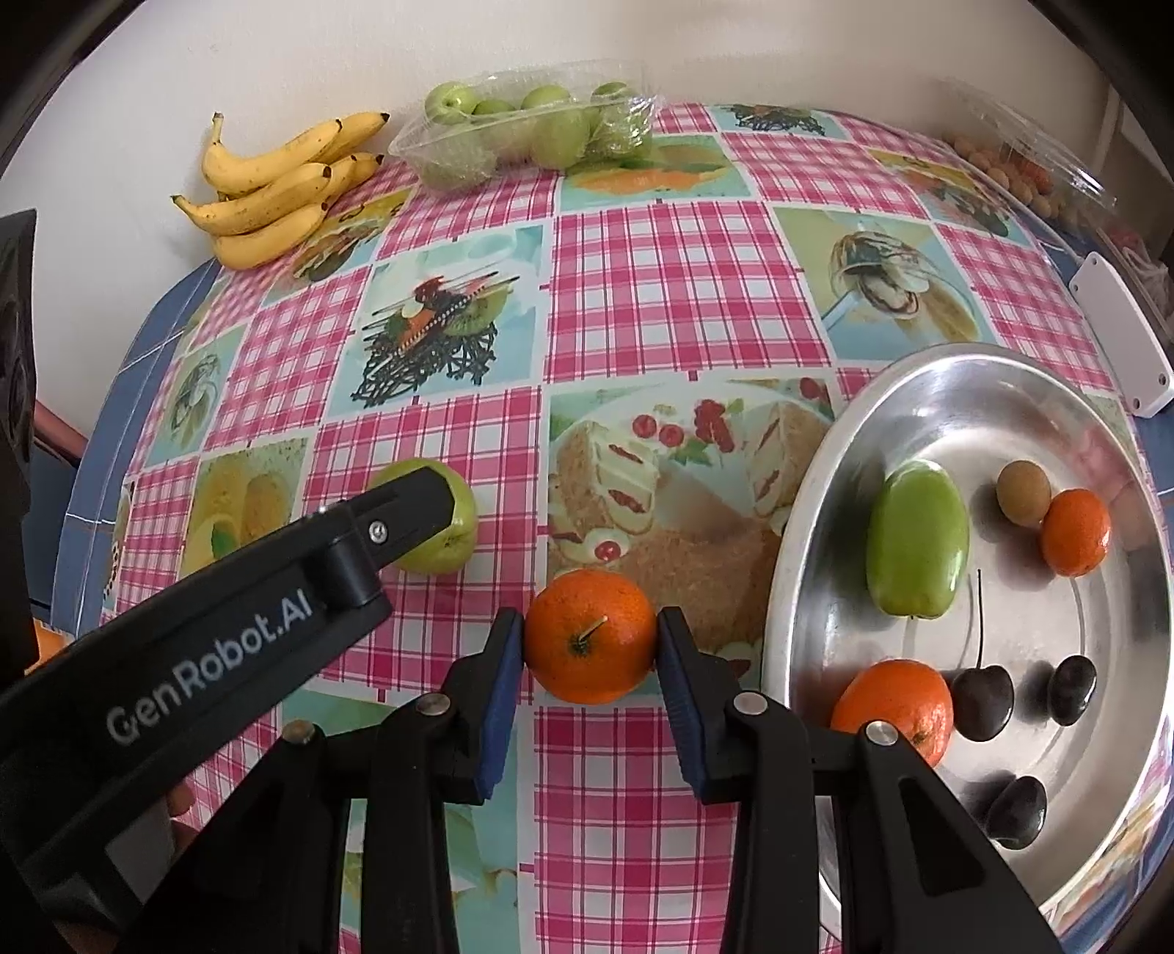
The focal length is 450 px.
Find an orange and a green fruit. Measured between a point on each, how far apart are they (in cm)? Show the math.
Orange: pixel (588, 647), depth ≈ 11.2 cm
Green fruit: pixel (919, 528), depth ≈ 10.6 cm
Gap across the image ≈ 10.2 cm
Depth gap = 11.2 − 10.6 = 0.6 cm
Total distance = √(gap across the image² + depth gap²) = √(10.2² + 0.6²) = 10.2 cm
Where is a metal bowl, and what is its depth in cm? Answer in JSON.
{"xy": [817, 627], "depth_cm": 12.1}
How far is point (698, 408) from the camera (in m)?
0.165
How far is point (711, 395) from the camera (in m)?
0.166
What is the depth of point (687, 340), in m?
0.178
